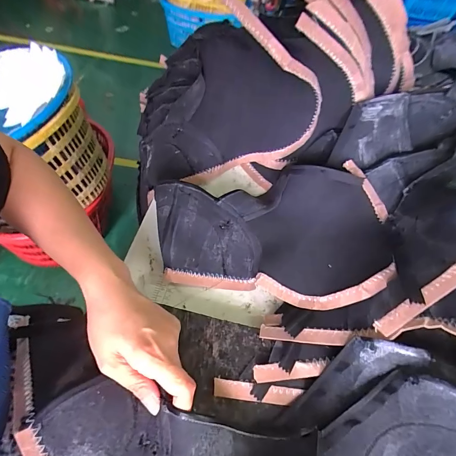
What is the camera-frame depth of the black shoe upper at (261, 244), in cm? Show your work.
Opposite edges: (162, 259), (385, 228)
Real size parallel to the image plane ≈ 30.5 cm
Apparent size = √((385 - 162)² + (259 - 228)²) = 225 px
Focal length ≈ 310 px
Distance = focal length · real size / apparent size = 310 · 30.5 / 225 = 42.0 cm
